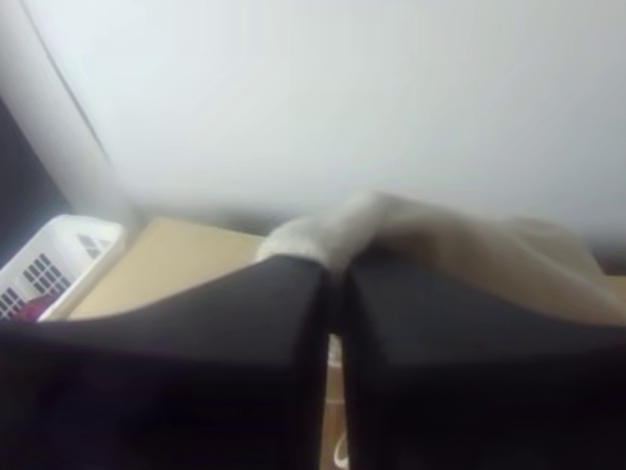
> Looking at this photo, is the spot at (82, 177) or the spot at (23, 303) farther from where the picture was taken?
the spot at (82, 177)
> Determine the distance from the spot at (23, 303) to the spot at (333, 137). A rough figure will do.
910 mm
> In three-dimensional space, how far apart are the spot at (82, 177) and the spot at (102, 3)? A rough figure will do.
777 mm
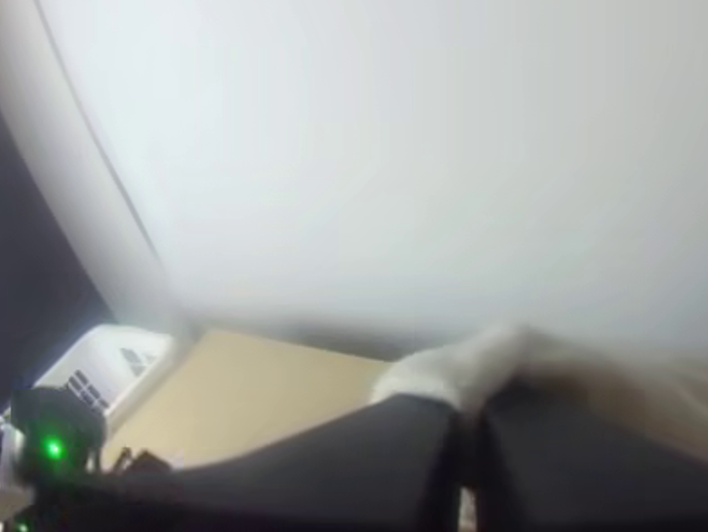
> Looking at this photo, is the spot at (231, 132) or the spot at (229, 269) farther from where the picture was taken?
the spot at (229, 269)
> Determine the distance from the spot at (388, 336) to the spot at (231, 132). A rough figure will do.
397 mm
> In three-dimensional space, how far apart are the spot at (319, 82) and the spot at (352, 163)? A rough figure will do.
114 mm
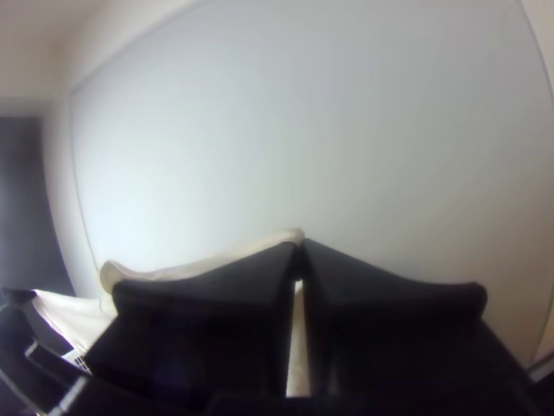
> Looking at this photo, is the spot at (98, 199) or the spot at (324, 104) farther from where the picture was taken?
the spot at (98, 199)
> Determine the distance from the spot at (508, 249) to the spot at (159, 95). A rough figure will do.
1161 mm
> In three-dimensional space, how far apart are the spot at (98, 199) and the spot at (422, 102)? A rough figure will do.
1267 mm
